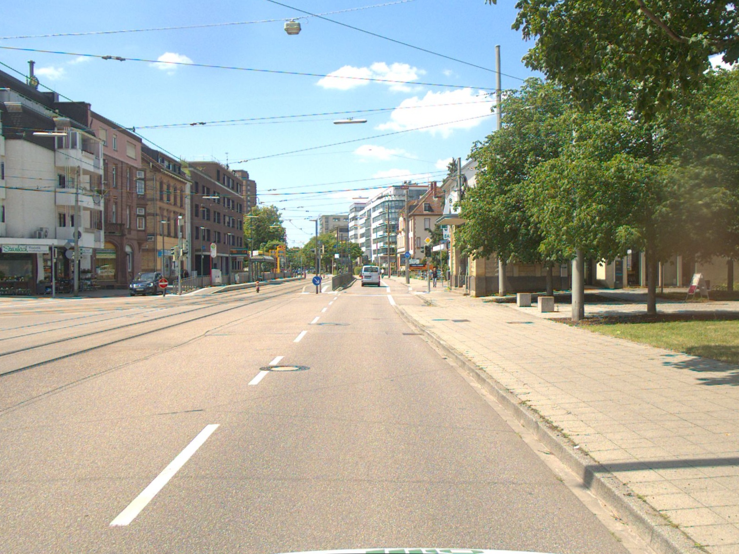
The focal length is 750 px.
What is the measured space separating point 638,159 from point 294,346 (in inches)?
465

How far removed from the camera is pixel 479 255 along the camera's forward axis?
34262 mm

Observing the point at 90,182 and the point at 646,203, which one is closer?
the point at 646,203

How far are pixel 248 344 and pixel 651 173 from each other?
11744 mm

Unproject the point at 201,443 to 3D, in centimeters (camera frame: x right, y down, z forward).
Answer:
(-148, 140, 662)

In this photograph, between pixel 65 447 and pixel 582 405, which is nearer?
pixel 65 447

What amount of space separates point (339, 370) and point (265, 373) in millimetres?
1229

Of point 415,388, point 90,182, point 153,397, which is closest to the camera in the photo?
point 153,397

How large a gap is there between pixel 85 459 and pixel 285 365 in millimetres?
6264

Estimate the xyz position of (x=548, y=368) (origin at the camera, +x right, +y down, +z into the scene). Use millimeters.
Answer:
(2621, 1268, 10840)

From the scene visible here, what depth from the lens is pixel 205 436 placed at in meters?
6.93

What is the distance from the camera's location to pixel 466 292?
140ft

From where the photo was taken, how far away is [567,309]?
26.8m

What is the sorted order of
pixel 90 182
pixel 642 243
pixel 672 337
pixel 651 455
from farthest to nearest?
pixel 90 182
pixel 642 243
pixel 672 337
pixel 651 455

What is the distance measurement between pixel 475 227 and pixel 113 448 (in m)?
26.8

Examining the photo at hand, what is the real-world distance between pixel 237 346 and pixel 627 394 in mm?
9505

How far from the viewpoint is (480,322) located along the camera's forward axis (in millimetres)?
21268

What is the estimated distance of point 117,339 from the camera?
18.1 m

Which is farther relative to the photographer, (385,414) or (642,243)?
(642,243)

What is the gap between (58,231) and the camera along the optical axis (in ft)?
184

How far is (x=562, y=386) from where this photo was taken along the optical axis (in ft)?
29.9

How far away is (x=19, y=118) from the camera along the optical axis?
5097 cm

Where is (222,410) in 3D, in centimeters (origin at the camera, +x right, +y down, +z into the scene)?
(-161, 140, 823)
